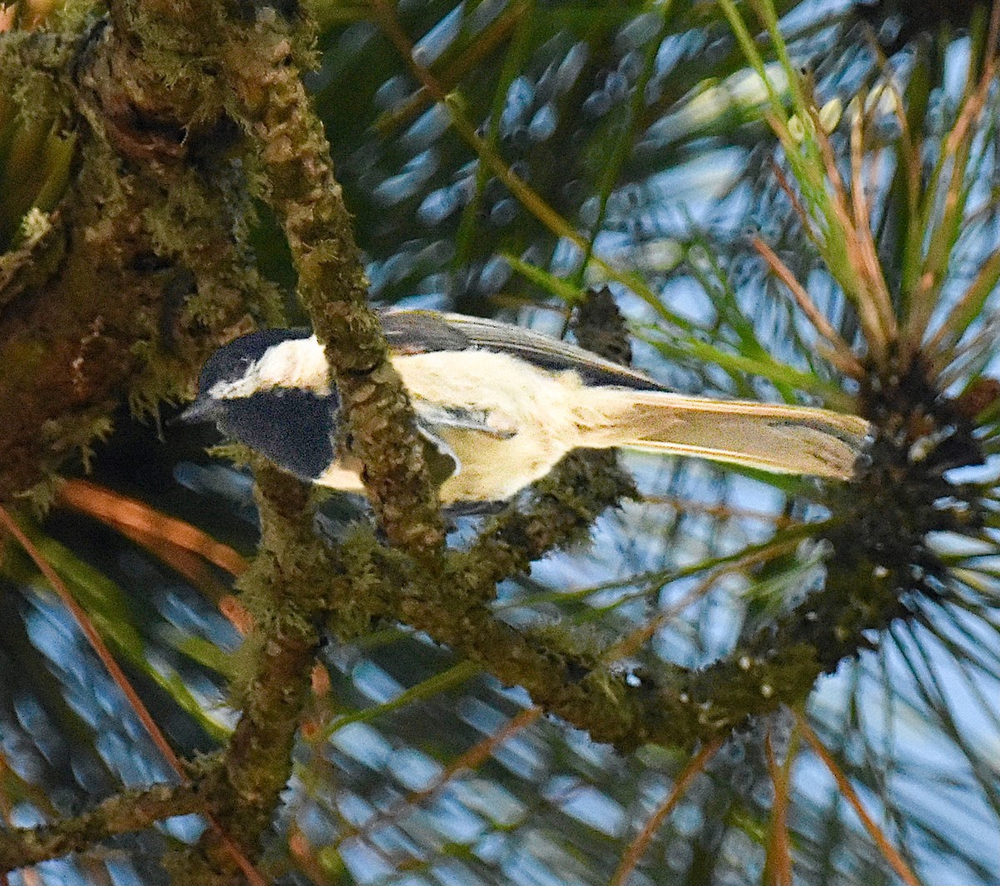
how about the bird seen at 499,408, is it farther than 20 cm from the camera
Yes
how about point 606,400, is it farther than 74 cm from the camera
No
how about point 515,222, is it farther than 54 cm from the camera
No
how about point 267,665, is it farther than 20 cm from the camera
Yes
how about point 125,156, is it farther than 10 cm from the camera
Yes
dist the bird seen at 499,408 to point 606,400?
~0.022 m
